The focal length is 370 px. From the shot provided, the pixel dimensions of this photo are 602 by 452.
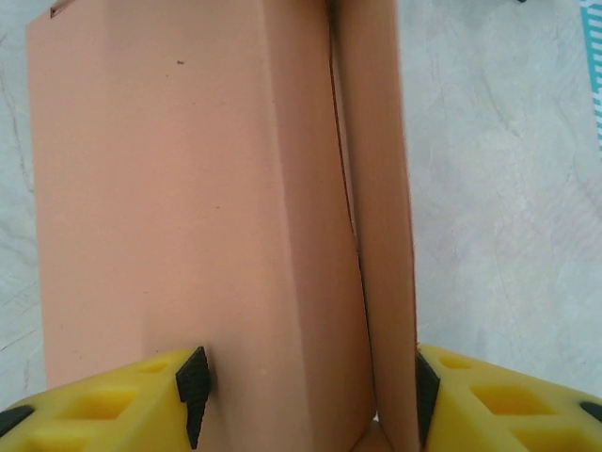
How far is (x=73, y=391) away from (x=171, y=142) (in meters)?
0.062

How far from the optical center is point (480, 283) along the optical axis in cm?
25.4

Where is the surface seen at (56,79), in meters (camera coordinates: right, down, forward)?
(-0.083, -0.051, 0.127)

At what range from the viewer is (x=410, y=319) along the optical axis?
0.080 meters

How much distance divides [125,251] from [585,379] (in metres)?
0.354

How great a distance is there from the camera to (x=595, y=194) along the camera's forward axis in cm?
32.9

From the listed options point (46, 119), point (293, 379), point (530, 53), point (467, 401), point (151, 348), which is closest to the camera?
point (467, 401)

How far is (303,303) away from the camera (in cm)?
8.5

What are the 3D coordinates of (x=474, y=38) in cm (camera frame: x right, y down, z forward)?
(13.7, -14.5, 28.2)

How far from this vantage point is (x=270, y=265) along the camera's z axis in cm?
8.5

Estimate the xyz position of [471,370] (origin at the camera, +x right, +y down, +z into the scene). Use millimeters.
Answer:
(35, 29, 74)

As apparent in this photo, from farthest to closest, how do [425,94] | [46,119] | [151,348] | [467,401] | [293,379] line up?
[425,94], [46,119], [151,348], [293,379], [467,401]

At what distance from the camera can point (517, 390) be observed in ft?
0.221

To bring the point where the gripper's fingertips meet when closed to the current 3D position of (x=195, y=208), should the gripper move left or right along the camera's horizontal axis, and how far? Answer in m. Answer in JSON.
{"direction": "left", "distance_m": 0.028}

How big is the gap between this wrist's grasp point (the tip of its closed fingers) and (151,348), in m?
0.045

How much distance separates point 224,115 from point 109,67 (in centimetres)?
4.9

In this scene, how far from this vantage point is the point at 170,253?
101 mm

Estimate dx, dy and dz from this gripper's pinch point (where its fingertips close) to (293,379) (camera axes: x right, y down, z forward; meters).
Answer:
(-0.002, 0.000, -0.009)

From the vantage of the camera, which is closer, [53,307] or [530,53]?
[53,307]

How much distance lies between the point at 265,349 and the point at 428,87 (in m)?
0.231

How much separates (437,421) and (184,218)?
7.4cm

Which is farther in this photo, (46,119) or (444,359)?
(46,119)

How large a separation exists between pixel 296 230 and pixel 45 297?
0.360ft

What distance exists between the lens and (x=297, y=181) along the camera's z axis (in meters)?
0.088

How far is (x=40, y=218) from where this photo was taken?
5.39 inches

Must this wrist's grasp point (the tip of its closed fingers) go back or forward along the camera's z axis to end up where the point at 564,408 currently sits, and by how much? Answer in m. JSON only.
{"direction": "back", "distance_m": 0.032}
